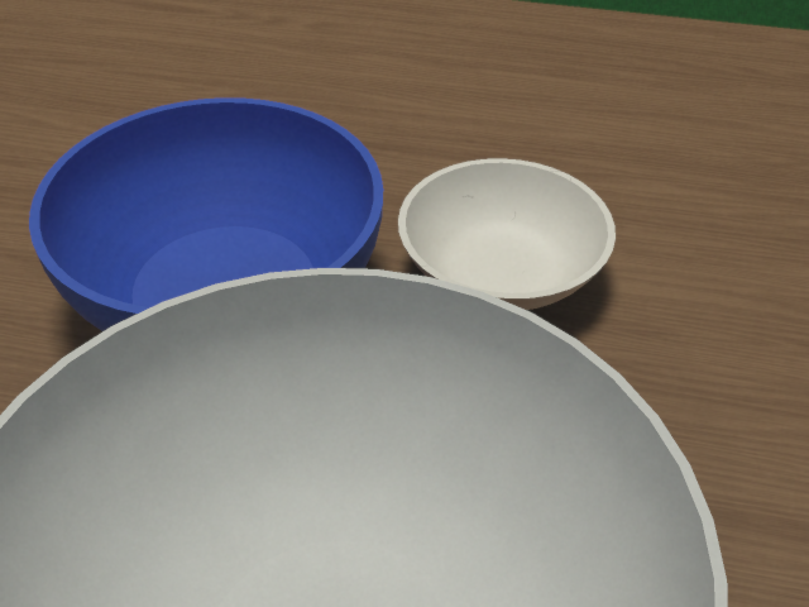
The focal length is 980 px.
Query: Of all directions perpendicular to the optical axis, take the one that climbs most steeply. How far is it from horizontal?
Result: 45°.
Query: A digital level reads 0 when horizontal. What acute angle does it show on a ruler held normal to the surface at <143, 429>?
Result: 33°.
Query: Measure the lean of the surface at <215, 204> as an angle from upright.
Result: 43°.
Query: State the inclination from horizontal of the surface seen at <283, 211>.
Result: 47°.
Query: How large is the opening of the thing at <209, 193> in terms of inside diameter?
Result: 12.4 cm.
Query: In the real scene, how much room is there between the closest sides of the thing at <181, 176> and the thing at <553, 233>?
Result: 1.0 cm.
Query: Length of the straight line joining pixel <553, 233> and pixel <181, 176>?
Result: 16.2 cm.
